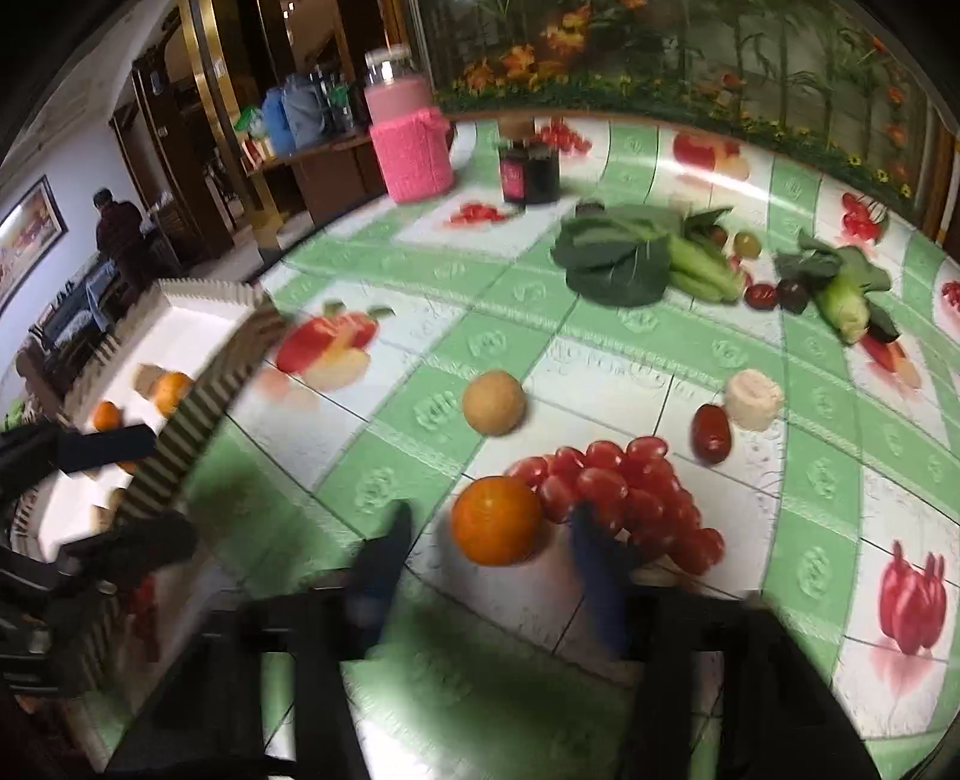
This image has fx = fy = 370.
- Need depth of the red date seen at <710, 434> from the camera. Measure in centimeters. No need to be exact. Reply in plain English.
- Roughly 13 cm.
- Need depth of the beige chunk seen at <753, 399> from the camera. Measure in centimeters. No need to be exact. Reply in plain English.
- Roughly 14 cm.
- Need depth of the small orange seen at <495, 519> from the camera. Measure in centimeters. No need to be exact. Reply in plain English.
- Roughly 11 cm.
- Need depth of the round tan fruit seen at <494, 402> from the camera. Measure in centimeters. No need to be exact. Reply in plain English.
- Roughly 15 cm.
- Tell me if the small orange seen at <495, 519> is wider than 1 cm.
- yes
- The round tan fruit seen at <494, 402> width, in centimeters? No need to be exact. Reply in plain English.
- It measures about 3 cm.
